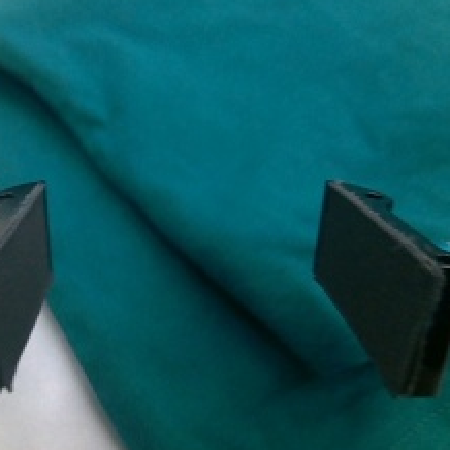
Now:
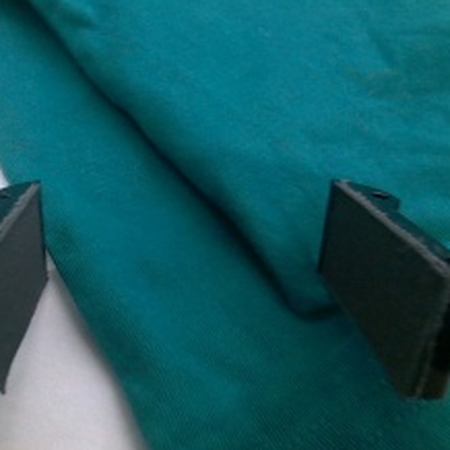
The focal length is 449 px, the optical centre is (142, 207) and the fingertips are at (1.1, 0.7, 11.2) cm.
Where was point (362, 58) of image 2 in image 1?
[348, 145]
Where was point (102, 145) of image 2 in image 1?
[114, 239]
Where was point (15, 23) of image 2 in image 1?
[36, 124]
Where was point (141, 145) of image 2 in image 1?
[150, 236]
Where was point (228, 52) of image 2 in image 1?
[225, 146]
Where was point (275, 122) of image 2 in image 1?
[271, 209]
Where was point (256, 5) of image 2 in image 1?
[250, 97]
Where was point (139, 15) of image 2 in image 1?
[145, 114]
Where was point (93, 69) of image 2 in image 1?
[106, 166]
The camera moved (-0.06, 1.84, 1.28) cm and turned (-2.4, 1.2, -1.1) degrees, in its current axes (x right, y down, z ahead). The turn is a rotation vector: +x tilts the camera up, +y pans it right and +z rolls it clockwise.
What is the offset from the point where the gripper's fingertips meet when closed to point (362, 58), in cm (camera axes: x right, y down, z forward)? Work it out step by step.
Same point in image 1: (348, 145)
Lens distortion: small
Without the rotation = (348, 145) rotated by (2.4, -1.2, 1.1) degrees = (339, 130)
Disparity in y = 130 - 58 = 72 px
Pixels from centre = 130 - 207 = -77 px
Depth = (focal length · move down - pixels from centre · move ahead) / disparity = (449 · 1.84 - (-77) · 1.28) / 72 = (826.16 - (-98.56)) / 72 = 924.72 / 72 = 12.8 cm
Right of the camera = (x - centre x) · depth / focal length = (362 - 142) · 12.8 / 449 = 6.3 cm
Down from the camera = (y - centre y) · depth / focal length = (58 - 207) · 12.8 / 449 = -4.2 cm
From the fingertips = (right, down, depth) - fingertips = (6.3, -4.2, 12.8) - (1.1, 0.7, 11.2) = (5.2, -4.9, 1.6) cm
Between the fingers? no
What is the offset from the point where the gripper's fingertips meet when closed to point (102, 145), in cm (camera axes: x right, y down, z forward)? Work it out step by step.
Same point in image 1: (114, 239)
Lens distortion: small
Without the rotation = (114, 239) rotated by (2.4, -1.2, 1.1) degrees = (104, 220)
Disparity in y = 220 - 145 = 75 px
Pixels from centre = 220 - 207 = 13 px
Depth = (focal length · move down - pixels from centre · move ahead) / disparity = (449 · 1.84 - 13 · 1.28) / 75 = (826.16 - 16.64) / 75 = 809.52 / 75 = 10.8 cm
Right of the camera = (x - centre x) · depth / focal length = (102 - 142) · 10.8 / 449 = -1.0 cm
Down from the camera = (y - centre y) · depth / focal length = (145 - 207) · 10.8 / 449 = -1.5 cm
From the fingertips = (right, down, depth) - fingertips = (-1.0, -1.5, 10.8) - (1.1, 0.7, 11.2) = (-2.1, -2.2, -0.4) cm
Between the fingers? no
